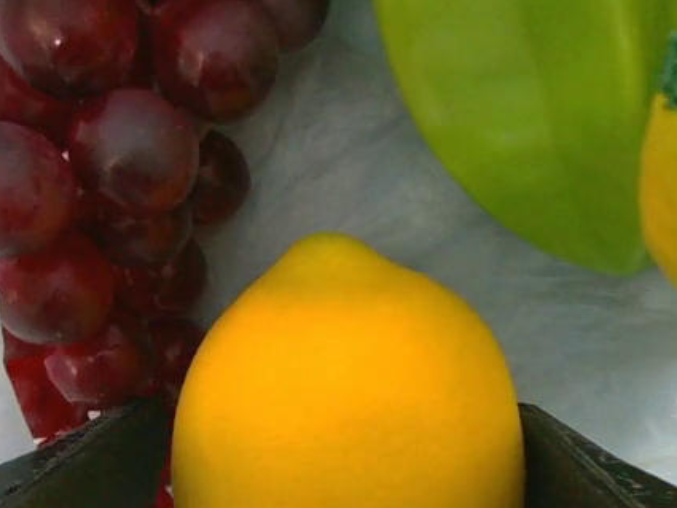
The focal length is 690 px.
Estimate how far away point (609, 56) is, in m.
0.100
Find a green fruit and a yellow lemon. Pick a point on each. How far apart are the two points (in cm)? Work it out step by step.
Green fruit: pixel (532, 91), depth ≈ 11.3 cm
Yellow lemon: pixel (346, 491), depth ≈ 11.1 cm
Difference in the image plane ≈ 7.2 cm
Depth difference = 11.3 - 11.1 = 0.2 cm
Straight-line distance = √(difference in the image plane² + depth difference²) = √(7.2² + 0.2²) = 7.2 cm
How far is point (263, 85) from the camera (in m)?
0.116
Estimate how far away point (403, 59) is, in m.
0.122
